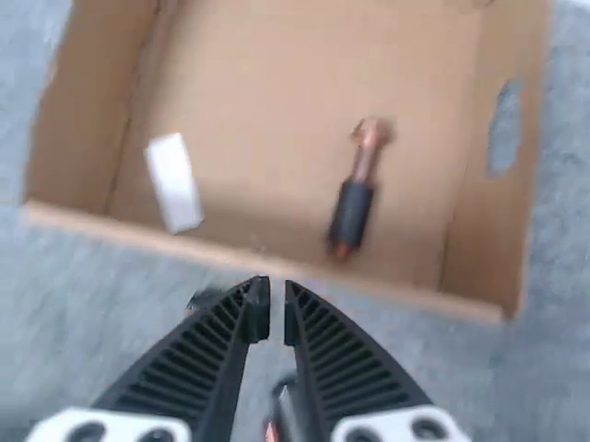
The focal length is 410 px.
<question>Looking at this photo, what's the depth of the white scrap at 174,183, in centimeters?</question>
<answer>About 22.4 cm.</answer>
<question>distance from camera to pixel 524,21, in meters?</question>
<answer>Close to 0.198 m.</answer>
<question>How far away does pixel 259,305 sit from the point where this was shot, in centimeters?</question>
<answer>I'd estimate 11.5 cm.</answer>
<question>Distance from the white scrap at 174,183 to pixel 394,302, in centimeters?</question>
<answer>About 13.4 cm apart.</answer>
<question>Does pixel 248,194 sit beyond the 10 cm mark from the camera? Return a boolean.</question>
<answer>True</answer>
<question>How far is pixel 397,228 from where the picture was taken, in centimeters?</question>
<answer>I'd estimate 22.6 cm.</answer>
